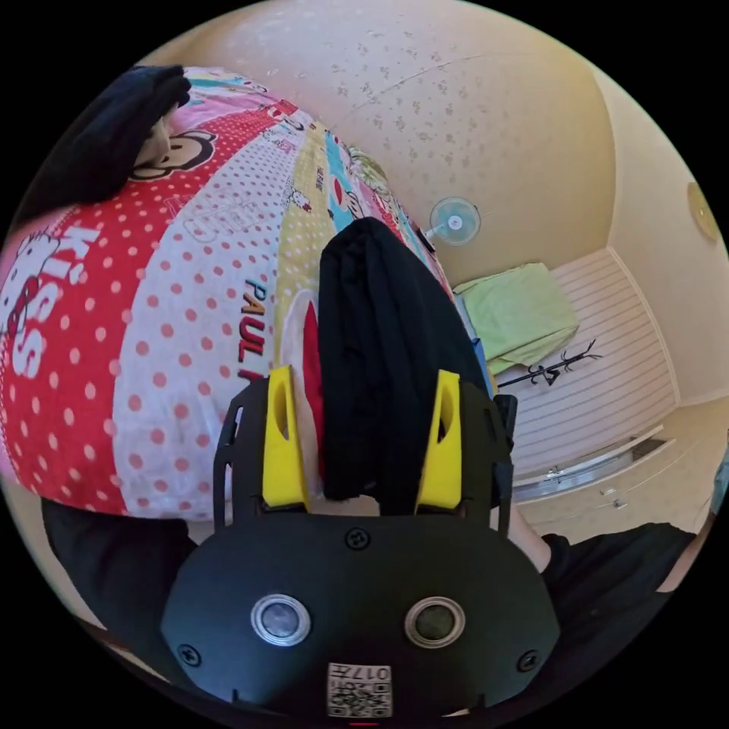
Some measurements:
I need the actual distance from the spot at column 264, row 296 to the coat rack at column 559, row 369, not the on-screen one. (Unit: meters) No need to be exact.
That's roughly 2.63 m.

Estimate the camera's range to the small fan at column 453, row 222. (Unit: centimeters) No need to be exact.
Roughly 125 cm from the viewpoint.

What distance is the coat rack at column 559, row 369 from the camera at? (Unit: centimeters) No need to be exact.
Maybe 175 cm.

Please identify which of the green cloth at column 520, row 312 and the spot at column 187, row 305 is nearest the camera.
The spot at column 187, row 305 is in front.

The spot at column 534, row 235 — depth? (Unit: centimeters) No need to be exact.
It's about 151 cm away.

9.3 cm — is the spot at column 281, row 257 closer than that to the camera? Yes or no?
no

